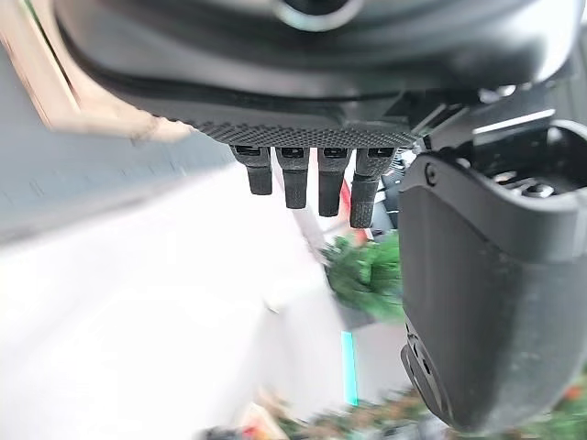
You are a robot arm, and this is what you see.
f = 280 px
More than 20 cm between the camera and pixel (444, 378)? Yes or no?
=> no
By what amount is pixel (405, 210) deeper than pixel (140, 68) (cm)? Digits only.
=> 3.7
Which is at a greater distance from the camera, pixel (415, 262) or pixel (526, 353)?
=> pixel (415, 262)
Tell me how far it is between pixel (519, 192) and pixel (405, 210). (in cm) Digits only.
=> 3.3
Need depth of pixel (519, 192) from the camera. (in cm) Digits only.
=> 5.3
distance from camera to pixel (490, 283) (cm)? Digits only.
=> 6.1
